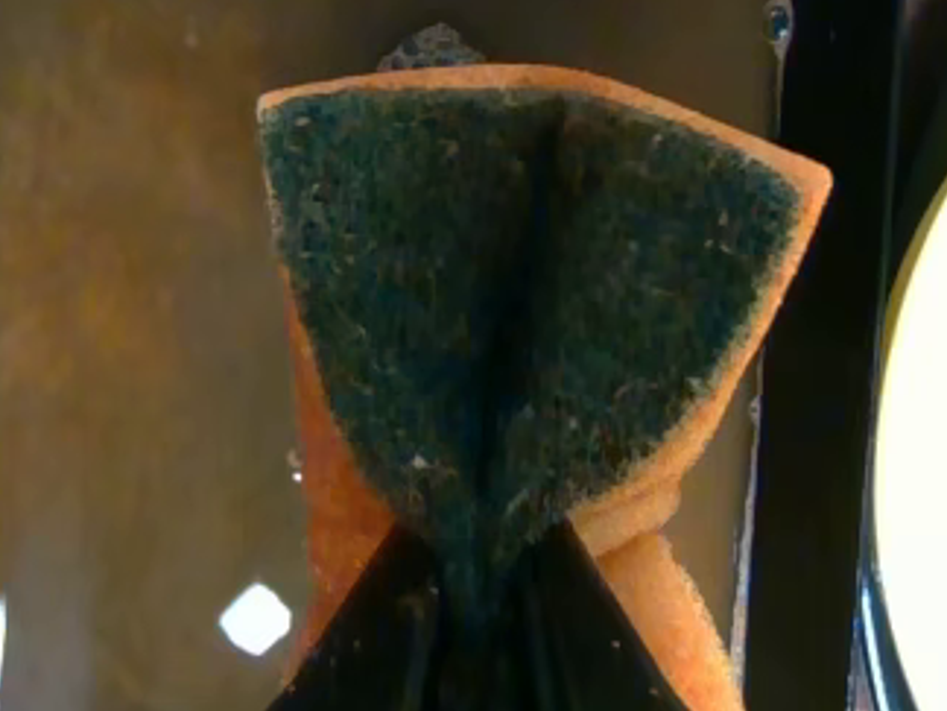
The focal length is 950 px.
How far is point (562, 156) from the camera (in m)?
0.09
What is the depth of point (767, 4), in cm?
19.6
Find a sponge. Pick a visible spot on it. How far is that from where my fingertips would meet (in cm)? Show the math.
Where the fingertips would meet: at (466, 557), depth ≈ 9.5 cm
Sponge: at (545, 232), depth ≈ 8.6 cm
Forward = object depth − fingertip depth = 8.6 − 9.5 = -0.9 cm
Right of the fingertips ≈ 0.7 cm
Down from the fingertips ≈ -3.3 cm
Total distance = √(forward² + right² + down²) = √((-0.9)² + 0.7² + (-3.3)²) = 3.5 cm
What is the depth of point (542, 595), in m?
0.07
